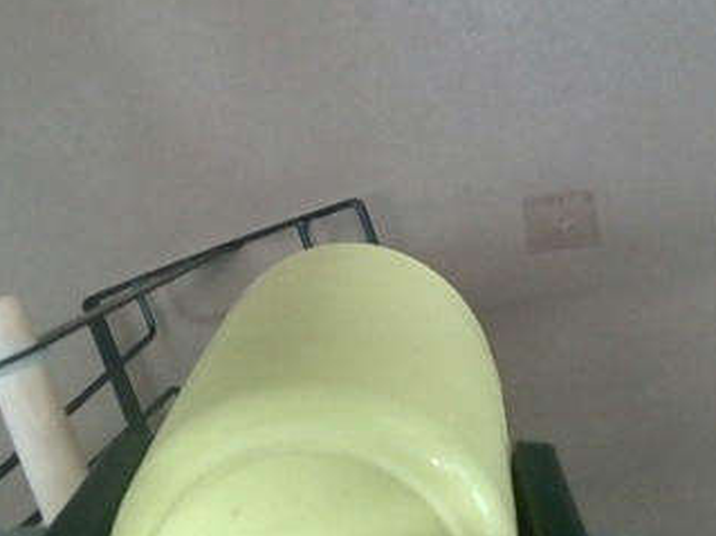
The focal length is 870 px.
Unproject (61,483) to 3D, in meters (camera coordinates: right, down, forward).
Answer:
(-0.070, 0.051, 0.217)

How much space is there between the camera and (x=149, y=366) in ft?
1.318

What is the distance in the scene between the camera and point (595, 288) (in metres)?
0.361

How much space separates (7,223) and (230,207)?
10.5 cm

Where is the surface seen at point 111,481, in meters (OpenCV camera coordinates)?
(-0.039, 0.033, 0.145)

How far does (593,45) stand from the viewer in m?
0.344

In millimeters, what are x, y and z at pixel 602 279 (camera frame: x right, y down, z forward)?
(102, 4, 360)

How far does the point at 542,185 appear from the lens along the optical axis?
357 mm

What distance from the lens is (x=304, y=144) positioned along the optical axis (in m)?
0.371

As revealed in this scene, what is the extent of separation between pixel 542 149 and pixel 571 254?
46 millimetres

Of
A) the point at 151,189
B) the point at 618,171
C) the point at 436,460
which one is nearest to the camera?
the point at 436,460

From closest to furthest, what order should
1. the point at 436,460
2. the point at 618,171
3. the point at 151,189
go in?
the point at 436,460
the point at 618,171
the point at 151,189

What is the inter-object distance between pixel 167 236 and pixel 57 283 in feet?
0.188

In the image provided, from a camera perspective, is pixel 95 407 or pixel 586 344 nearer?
pixel 586 344

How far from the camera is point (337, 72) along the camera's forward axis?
14.31 inches

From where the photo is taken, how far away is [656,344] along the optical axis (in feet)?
1.185

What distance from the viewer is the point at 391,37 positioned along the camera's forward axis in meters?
0.357

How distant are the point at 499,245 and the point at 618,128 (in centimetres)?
6.9

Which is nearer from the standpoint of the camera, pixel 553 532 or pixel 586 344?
pixel 553 532

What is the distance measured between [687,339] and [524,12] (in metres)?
0.151

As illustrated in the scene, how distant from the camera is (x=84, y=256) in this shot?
397 millimetres

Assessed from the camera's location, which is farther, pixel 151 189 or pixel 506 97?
pixel 151 189

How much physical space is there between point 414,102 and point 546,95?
0.181ft
